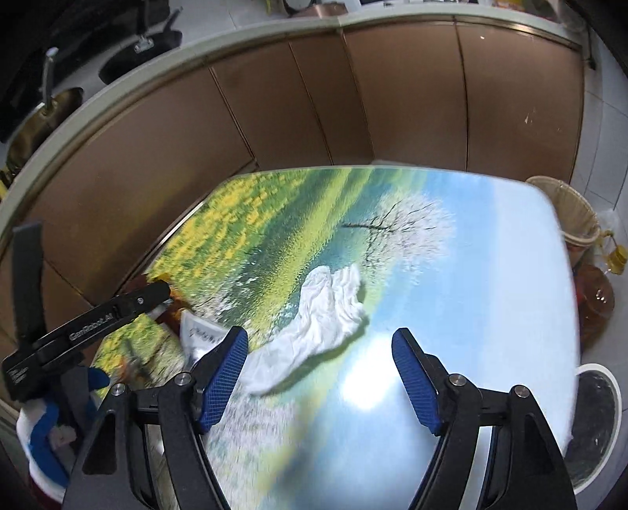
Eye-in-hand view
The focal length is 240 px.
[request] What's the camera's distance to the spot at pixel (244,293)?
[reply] 25.0 centimeters
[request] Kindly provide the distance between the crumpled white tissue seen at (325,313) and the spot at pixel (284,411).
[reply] 8.3 centimeters
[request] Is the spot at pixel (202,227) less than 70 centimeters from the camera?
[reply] yep
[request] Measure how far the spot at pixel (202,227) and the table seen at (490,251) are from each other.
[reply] 41.6 centimeters
